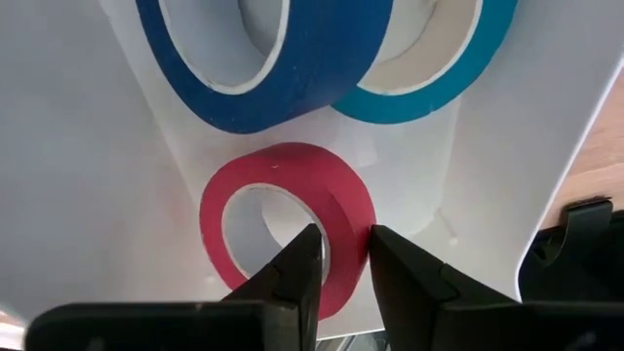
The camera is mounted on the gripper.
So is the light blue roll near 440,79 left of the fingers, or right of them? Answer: right
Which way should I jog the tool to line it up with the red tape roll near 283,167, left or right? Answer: left
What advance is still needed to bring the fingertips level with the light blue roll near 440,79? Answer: roughly 0.6 cm
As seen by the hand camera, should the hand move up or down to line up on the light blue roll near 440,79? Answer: up
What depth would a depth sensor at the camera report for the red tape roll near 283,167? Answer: roughly 10.3 cm
